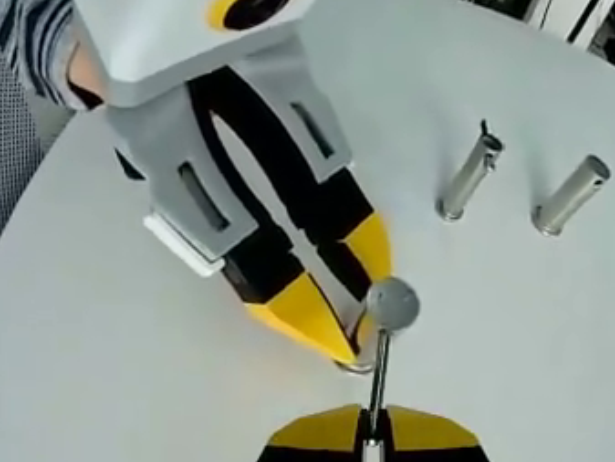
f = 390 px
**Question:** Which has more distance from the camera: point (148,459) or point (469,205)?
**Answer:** point (469,205)

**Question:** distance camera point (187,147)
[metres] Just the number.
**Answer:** 0.124

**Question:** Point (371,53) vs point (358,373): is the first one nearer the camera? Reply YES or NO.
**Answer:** NO

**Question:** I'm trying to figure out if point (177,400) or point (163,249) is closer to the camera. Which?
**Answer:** point (177,400)

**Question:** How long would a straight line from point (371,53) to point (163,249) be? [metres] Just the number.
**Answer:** 0.246

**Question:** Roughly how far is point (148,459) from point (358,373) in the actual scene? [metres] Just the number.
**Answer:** 0.110

